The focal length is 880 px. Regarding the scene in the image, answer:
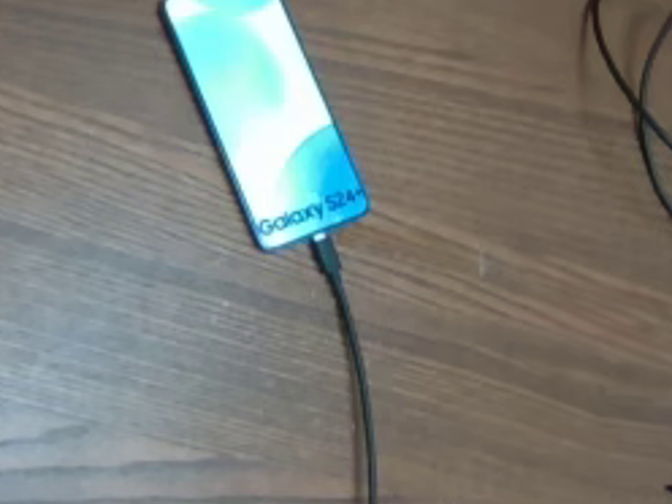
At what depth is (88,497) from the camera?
1.373ft

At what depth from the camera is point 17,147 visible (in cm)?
43.7

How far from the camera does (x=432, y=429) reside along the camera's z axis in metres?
0.517

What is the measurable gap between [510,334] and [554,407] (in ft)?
0.167

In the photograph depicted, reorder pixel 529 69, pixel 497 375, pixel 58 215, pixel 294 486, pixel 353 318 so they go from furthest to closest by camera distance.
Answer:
pixel 529 69 > pixel 497 375 > pixel 353 318 > pixel 294 486 > pixel 58 215

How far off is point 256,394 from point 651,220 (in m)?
0.312

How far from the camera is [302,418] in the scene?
0.481 metres

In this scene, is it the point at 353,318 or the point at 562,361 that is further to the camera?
the point at 562,361

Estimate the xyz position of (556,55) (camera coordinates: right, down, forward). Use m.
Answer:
(0.144, -0.132, 0.626)

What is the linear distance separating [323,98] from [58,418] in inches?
9.42

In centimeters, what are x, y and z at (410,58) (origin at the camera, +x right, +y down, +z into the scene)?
(4.4, -12.2, 56.8)

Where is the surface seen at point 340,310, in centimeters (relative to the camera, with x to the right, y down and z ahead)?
(0.0, 3.3, 50.4)

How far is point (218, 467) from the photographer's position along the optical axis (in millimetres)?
453

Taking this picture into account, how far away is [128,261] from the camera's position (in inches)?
17.84

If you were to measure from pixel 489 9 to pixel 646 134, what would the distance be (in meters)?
0.141

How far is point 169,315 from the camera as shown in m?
0.457

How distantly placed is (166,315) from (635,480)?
31.3cm

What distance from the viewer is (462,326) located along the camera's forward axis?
1.780 feet

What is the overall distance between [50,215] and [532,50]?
1.140 feet

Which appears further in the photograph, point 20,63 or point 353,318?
point 353,318

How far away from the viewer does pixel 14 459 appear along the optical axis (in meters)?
0.405

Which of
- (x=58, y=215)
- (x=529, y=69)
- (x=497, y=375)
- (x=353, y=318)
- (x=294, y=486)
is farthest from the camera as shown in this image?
(x=529, y=69)

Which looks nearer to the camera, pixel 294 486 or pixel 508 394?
pixel 294 486
